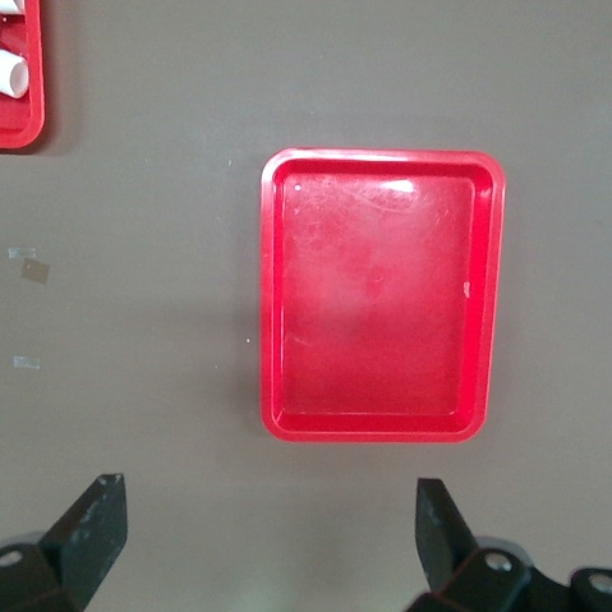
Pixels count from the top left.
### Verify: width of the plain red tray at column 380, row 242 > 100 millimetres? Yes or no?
Yes

